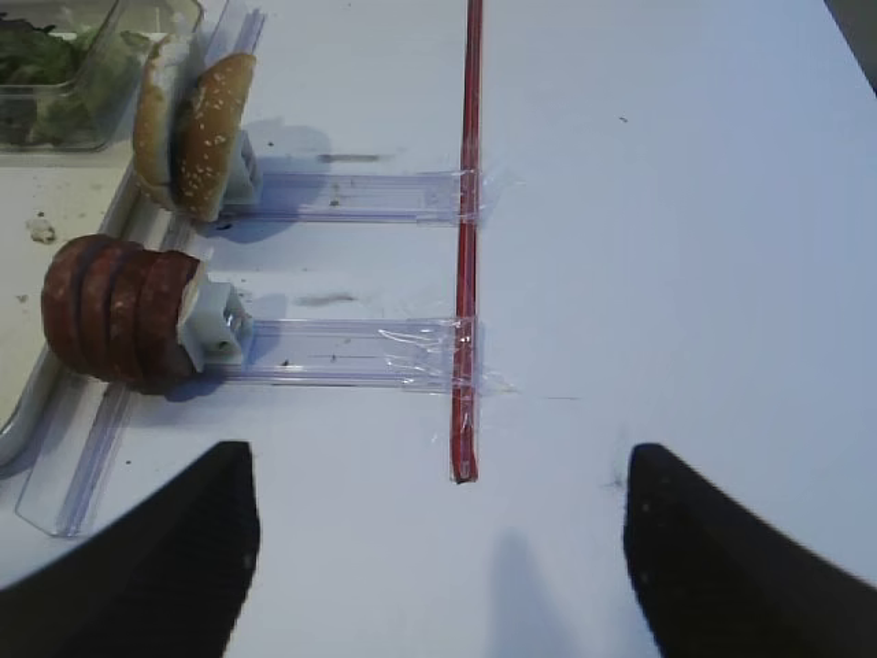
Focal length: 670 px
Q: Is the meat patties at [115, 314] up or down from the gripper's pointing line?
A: In the tool frame, the vertical direction toward the meat patties at [115, 314] is down.
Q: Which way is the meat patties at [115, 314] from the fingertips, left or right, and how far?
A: Measured left/right from the fingertips, the meat patties at [115, 314] sit 0.129 m left.
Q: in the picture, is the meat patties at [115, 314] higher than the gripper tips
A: Yes.
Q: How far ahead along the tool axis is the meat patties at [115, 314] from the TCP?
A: The fingertips would draw level with the meat patties at [115, 314] after a forward move of 0.150 m.
